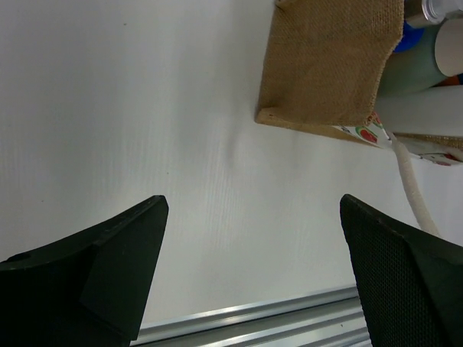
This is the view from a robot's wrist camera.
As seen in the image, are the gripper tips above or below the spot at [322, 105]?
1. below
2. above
1

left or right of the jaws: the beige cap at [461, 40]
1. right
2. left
1

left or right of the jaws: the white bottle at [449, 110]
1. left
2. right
2

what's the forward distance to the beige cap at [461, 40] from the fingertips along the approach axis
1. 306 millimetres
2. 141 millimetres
2

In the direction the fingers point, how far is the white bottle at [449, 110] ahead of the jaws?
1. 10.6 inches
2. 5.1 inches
2

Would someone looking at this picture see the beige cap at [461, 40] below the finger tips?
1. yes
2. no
2

